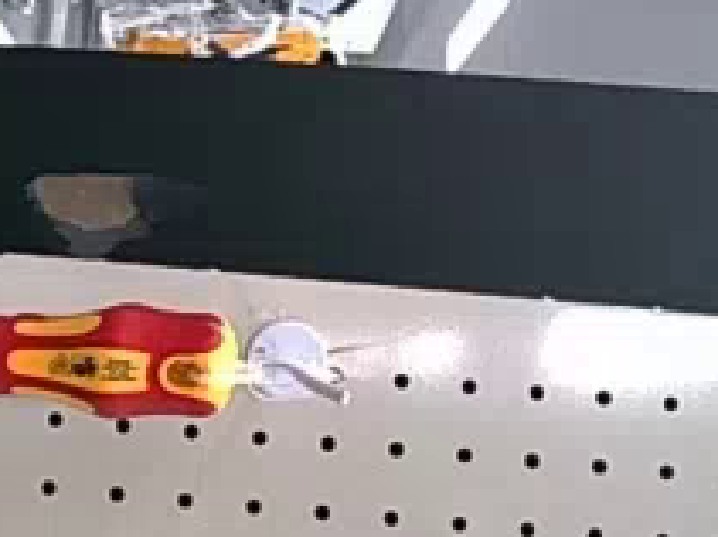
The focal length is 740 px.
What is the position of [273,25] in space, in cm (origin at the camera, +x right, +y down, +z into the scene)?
(-31.3, -87.2, 267.7)

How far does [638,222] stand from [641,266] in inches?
0.83

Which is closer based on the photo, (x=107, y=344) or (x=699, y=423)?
(x=107, y=344)

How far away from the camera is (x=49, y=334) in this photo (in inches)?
7.85

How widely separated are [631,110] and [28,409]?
311 mm

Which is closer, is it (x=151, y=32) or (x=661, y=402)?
(x=661, y=402)

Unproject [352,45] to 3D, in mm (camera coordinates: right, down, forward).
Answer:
(-37, -797, 2723)

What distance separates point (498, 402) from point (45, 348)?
0.649 feet

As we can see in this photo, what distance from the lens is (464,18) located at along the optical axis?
2.341 m

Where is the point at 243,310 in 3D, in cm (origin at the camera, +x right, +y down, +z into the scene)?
(-4.9, 1.8, 30.8)

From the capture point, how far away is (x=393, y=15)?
92.19 inches

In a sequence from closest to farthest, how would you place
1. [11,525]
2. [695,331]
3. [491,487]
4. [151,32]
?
[11,525] → [491,487] → [695,331] → [151,32]

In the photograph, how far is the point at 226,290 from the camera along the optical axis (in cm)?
30.7

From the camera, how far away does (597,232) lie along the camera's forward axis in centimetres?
37.0

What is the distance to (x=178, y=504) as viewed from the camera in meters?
0.297

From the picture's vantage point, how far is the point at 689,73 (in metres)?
2.339

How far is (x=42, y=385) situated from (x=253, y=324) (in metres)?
0.121

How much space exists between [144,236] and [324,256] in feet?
0.271

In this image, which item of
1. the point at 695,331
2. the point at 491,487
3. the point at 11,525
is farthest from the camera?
the point at 695,331

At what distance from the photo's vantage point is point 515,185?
36.5 cm

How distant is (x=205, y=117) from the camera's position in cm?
33.9

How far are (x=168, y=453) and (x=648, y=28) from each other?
7.699 ft
